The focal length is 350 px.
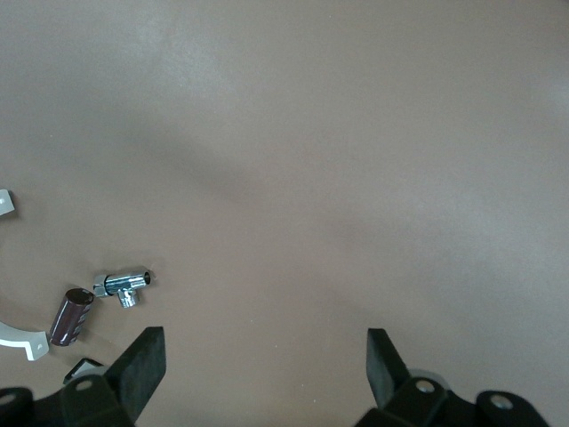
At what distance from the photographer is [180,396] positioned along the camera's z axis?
0.421m

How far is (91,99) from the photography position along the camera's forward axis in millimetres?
359

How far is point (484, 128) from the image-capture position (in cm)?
34.2

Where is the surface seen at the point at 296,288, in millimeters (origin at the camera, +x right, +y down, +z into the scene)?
(10, 80, 386)

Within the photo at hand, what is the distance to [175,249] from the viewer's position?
38.5cm

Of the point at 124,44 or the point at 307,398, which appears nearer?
the point at 124,44

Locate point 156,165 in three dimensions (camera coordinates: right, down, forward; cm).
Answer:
(-14.1, -5.6, 36.8)

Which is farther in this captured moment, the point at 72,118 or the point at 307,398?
the point at 307,398

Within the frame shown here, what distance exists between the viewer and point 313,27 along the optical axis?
1.093 feet

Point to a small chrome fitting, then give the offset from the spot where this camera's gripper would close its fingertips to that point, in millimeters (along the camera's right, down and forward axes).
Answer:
(124, 287), offset (-170, 16, 214)

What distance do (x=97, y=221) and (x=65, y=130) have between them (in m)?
0.102

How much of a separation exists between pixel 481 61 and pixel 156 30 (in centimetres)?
32.2

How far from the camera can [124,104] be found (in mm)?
358

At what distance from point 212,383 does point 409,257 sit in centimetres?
27.6

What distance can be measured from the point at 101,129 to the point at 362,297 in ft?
1.102

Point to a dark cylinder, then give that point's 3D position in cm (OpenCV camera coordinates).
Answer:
[71, 316], at (-24.2, 11.1, 38.3)

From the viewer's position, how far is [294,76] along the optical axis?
34.3 centimetres

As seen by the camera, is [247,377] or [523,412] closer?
[523,412]

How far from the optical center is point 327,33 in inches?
13.13
